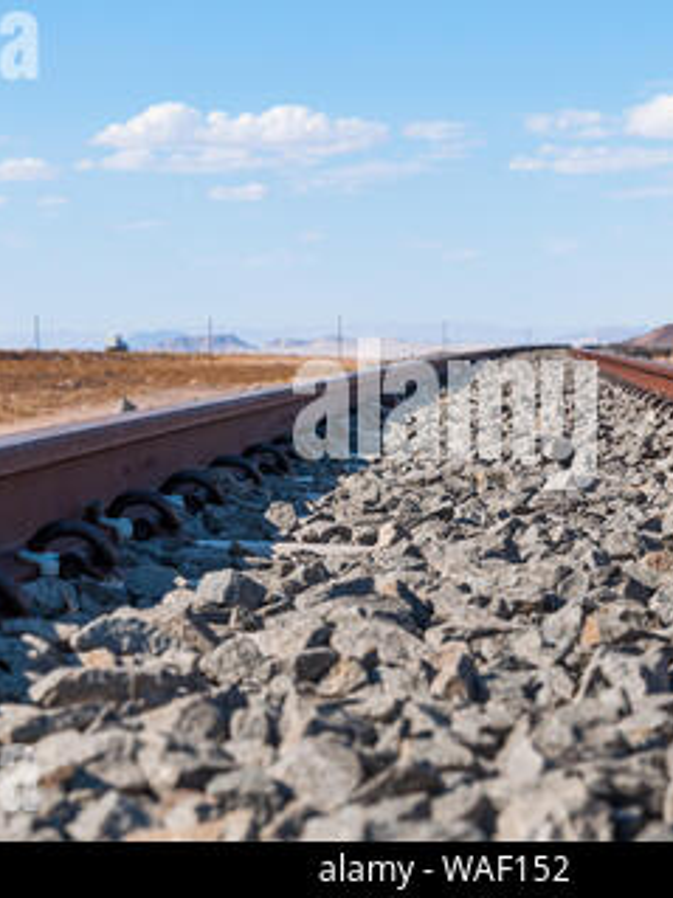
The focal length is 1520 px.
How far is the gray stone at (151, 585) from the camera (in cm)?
502.0
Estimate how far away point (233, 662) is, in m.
3.641
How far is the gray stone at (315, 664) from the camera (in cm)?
361.7
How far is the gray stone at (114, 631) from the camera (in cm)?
392.6
